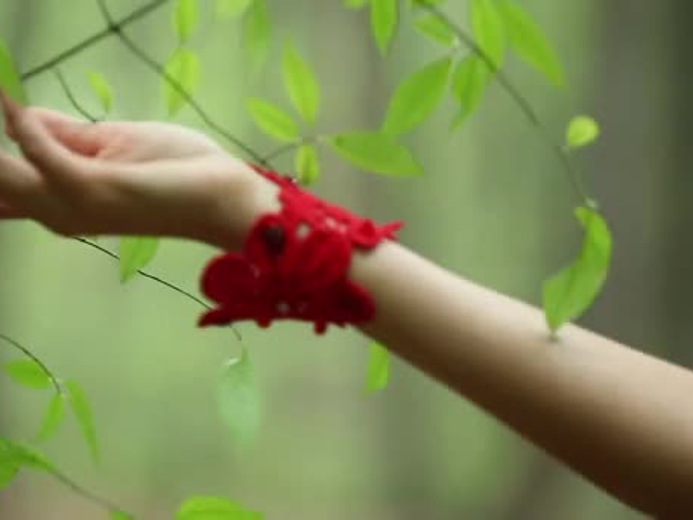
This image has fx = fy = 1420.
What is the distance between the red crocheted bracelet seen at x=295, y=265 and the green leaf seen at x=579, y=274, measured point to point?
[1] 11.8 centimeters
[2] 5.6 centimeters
[1] 11.8 centimeters
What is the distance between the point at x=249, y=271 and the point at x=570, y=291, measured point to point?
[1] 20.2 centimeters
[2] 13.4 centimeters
[2] 13.4 centimeters
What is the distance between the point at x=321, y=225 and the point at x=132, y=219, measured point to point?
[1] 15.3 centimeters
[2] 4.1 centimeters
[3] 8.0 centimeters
[3] 8.0 centimeters
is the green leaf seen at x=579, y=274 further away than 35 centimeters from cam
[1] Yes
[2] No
[1] Yes
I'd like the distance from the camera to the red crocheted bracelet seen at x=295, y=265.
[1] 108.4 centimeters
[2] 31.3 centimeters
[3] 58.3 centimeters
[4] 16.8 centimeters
[3] 58.3 centimeters
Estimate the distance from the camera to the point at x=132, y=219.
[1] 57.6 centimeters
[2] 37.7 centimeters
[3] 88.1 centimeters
[1] 57.6 centimeters
